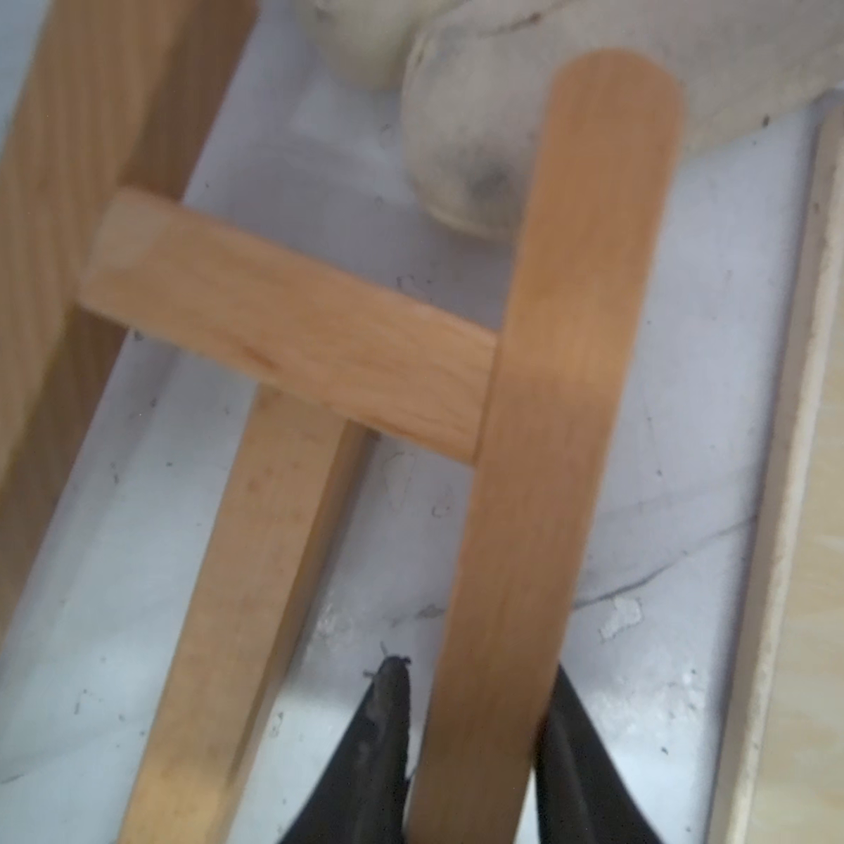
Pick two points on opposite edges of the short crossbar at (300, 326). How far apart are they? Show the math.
Real span ≈ 6.1 cm
Edges: (95, 242), (484, 401)
Span in pixels = √((484 - 95)² + (401 - 242)²) = 420 px
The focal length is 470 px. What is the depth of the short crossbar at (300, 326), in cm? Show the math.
Distance from the camera = focal length × real span / span in pixels = 470 × 6.1 / 420 = 6.8 cm
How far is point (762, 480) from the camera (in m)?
0.096
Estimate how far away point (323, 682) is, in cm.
10.6
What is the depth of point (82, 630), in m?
0.109
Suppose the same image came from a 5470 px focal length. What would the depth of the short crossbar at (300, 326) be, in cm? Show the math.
Distance from the camera = focal length × real span / span in pixels = 5470 × 6.1 / 420 = 79.4 cm
